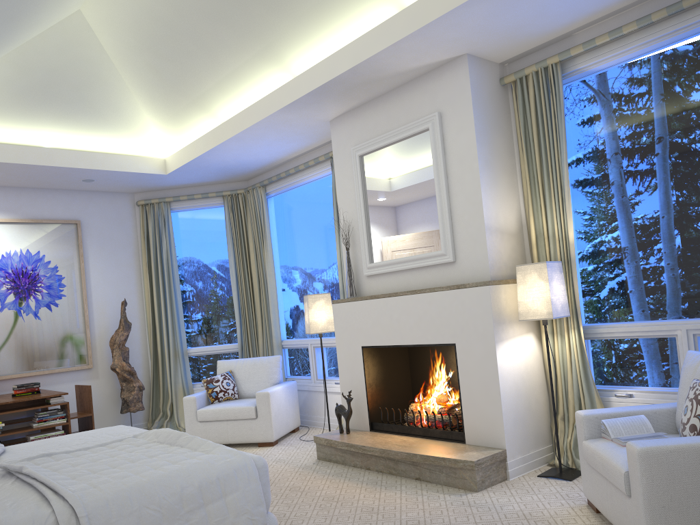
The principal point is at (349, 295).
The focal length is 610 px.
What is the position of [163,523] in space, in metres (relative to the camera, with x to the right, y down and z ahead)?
(-0.63, 0.77, 2.04)

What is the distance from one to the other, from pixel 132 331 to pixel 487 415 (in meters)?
4.10

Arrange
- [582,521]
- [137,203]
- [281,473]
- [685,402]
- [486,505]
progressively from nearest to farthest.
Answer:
[685,402] < [582,521] < [486,505] < [281,473] < [137,203]

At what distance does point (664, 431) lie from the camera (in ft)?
9.11

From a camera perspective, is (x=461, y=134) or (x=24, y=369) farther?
(x=24, y=369)

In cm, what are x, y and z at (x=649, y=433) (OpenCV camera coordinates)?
(128, 59, 259)

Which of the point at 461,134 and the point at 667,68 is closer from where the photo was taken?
the point at 667,68

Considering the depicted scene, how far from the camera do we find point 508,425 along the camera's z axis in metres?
3.47

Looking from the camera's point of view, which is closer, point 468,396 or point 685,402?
point 685,402

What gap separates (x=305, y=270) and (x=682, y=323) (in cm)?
340

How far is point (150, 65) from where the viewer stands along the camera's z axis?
4.71 metres

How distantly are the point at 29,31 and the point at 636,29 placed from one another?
12.9 feet

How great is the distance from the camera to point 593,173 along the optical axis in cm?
354

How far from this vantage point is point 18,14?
3835 mm

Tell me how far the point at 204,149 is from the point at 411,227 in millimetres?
2144

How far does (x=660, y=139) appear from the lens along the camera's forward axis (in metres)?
3.24

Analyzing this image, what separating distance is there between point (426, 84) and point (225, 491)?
2.81 meters

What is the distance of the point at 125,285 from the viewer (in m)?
6.24

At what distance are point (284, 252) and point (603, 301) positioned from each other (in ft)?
10.9

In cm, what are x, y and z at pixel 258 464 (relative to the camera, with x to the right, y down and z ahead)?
(-35, 66, 234)

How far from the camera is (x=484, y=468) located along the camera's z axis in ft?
10.8

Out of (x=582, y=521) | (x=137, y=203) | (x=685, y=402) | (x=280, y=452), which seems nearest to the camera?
(x=685, y=402)

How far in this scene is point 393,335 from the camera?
408 centimetres
